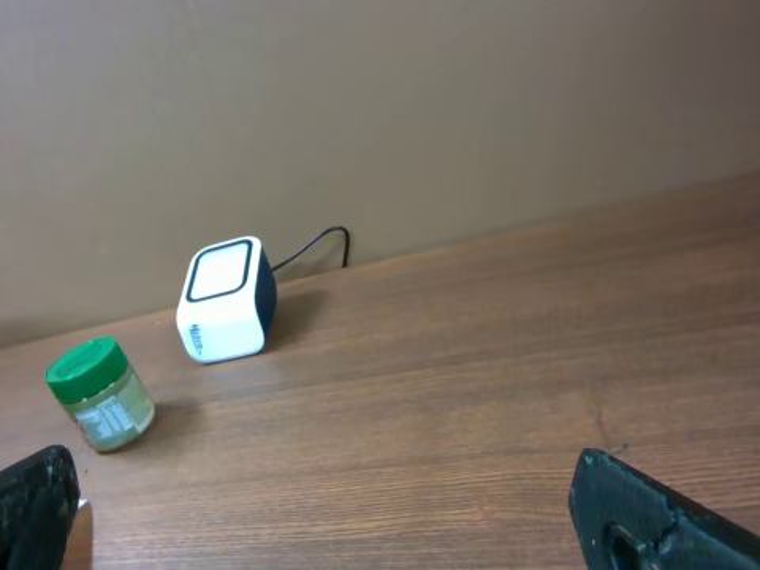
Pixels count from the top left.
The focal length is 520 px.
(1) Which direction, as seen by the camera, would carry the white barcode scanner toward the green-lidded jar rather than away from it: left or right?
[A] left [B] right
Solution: [A] left
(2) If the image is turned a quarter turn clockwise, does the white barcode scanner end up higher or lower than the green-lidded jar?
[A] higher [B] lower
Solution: [B] lower
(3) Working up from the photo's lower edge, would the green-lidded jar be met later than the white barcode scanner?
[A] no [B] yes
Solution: [A] no
